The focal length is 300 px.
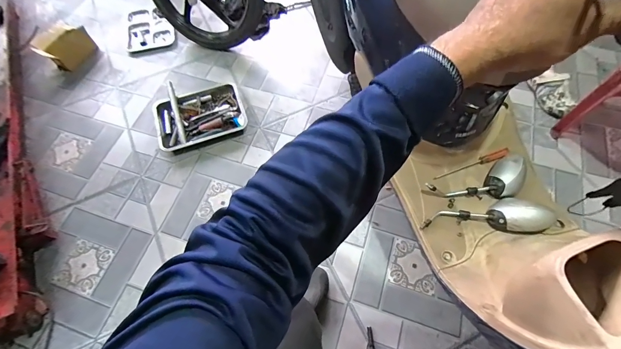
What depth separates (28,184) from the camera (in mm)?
999

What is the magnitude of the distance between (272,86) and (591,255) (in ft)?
3.931

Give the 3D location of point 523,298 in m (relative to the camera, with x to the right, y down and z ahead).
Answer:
(0.321, 0.187, 0.454)

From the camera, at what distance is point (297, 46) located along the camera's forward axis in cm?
154.8

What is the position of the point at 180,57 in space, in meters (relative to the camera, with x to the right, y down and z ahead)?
(-0.640, -0.576, 1.488)

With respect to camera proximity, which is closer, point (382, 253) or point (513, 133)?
point (513, 133)

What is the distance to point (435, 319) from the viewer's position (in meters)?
0.935

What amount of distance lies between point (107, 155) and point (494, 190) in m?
1.419

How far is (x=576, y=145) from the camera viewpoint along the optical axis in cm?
116.1

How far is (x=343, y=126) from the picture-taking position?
0.797ft

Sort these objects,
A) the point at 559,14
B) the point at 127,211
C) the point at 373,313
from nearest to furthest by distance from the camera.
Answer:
the point at 559,14 < the point at 373,313 < the point at 127,211

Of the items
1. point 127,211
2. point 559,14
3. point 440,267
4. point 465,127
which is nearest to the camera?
point 559,14

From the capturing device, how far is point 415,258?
1014 mm

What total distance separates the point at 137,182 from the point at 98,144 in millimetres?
283

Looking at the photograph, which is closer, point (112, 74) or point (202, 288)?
point (202, 288)

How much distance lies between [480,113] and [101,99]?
1544 millimetres

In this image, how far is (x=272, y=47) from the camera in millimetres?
1535

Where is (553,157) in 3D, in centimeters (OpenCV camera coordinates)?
(96.1, -6.6, 119.1)

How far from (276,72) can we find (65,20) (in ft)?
3.545

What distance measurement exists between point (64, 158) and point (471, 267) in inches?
60.26

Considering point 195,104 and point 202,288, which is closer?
point 202,288

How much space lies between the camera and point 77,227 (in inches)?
44.50

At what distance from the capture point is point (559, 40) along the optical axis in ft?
0.690
